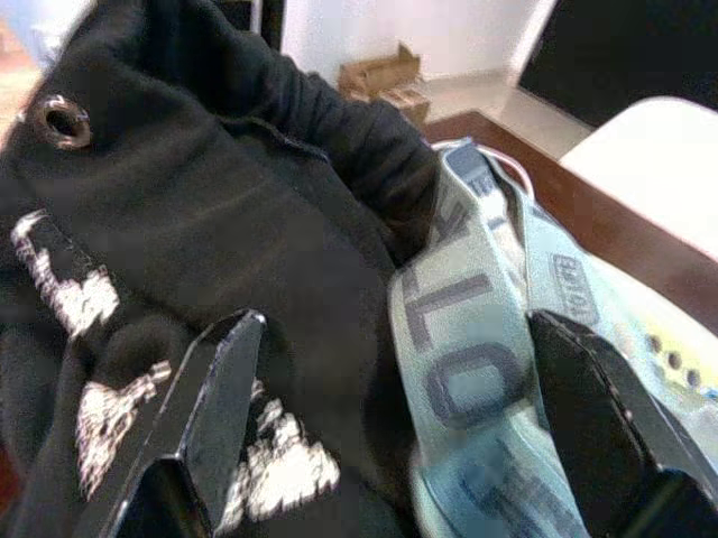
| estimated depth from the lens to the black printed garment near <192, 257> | 0.122 m |
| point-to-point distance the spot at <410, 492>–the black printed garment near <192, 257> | 0.081 m |
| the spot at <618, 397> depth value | 0.074 m |
